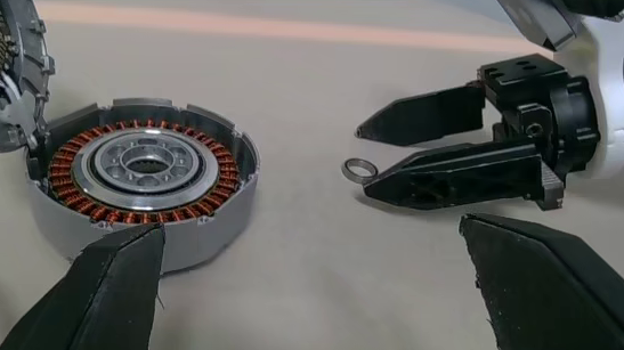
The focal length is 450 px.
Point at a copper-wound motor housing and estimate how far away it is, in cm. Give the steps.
Position in the image: (131, 162)
Opposite edges: (28, 166), (252, 198)
Size in pixels = sqrt((252 - 28)**2 + (198 - 166)**2) = 226 px
True size ~ 7.9 cm
Depth = focal length * true size / size in pixels = 450 * 7.9 / 226 = 15.7 cm
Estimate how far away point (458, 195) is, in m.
0.19
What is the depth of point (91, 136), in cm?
17.6
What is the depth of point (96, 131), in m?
0.18
